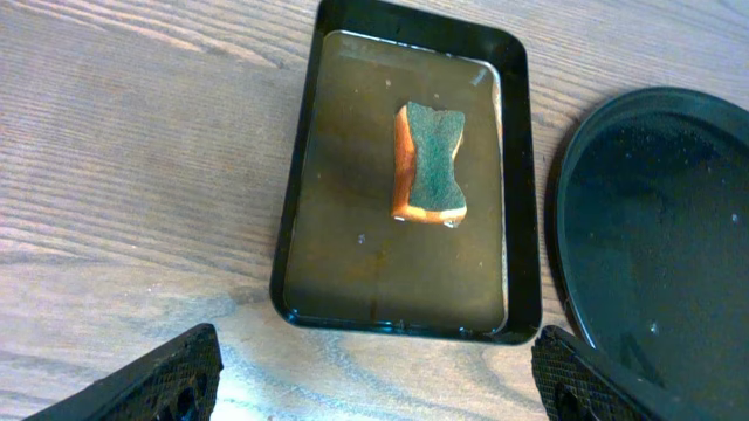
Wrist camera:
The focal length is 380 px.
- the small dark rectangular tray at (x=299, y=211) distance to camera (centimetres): 29
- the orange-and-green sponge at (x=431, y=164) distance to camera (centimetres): 29
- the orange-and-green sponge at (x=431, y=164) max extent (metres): 0.09
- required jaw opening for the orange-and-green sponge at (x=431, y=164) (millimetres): 47
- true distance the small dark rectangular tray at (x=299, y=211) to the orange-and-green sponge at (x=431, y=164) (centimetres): 11
